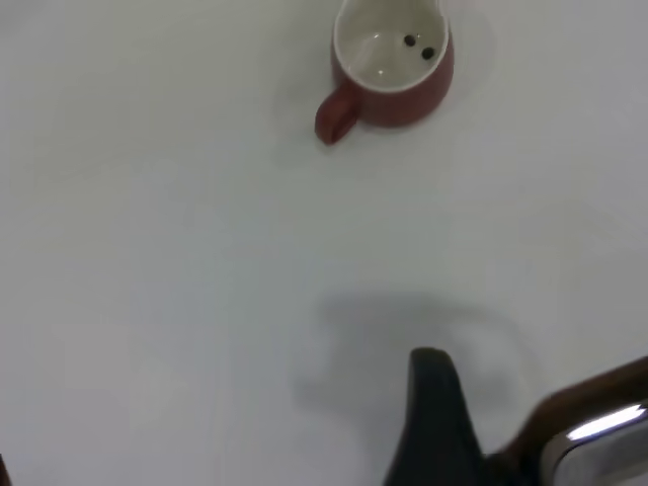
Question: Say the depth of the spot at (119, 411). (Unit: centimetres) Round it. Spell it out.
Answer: fifty-two centimetres

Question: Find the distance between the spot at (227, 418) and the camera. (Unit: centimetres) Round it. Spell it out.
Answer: fifty centimetres

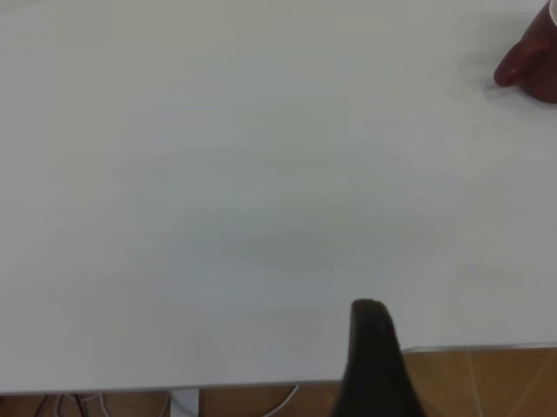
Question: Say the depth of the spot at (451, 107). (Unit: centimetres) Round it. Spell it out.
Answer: fifty-five centimetres

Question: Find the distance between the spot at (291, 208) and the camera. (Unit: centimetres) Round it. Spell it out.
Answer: fifty centimetres

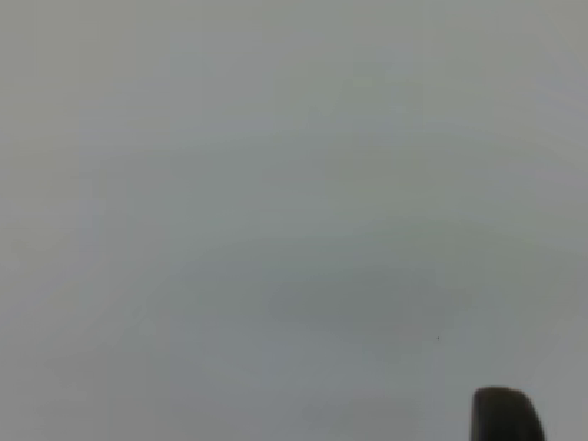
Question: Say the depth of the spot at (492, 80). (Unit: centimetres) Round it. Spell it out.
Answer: fifty-five centimetres

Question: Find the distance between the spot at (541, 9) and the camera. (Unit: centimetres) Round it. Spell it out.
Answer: fifty-seven centimetres

